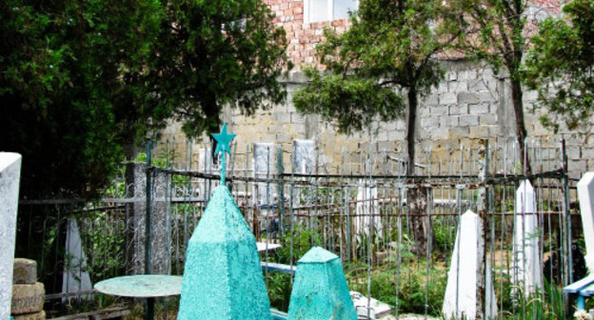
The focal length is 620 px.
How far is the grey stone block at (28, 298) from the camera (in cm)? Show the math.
Edge pixels: (11, 298), (45, 298)
Actual span ≈ 25.3 cm
Span in the image = 45 - 11 = 34 px
Distance = focal length * actual span / span in the image = 620 * 25.3 / 34 = 461.4 cm
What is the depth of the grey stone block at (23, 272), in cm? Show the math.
Edge pixels: (25, 258), (25, 284)
Actual span ≈ 19.7 cm
Span in the image = 284 - 258 = 26 px
Distance = focal length * actual span / span in the image = 620 * 19.7 / 26 = 469.8 cm
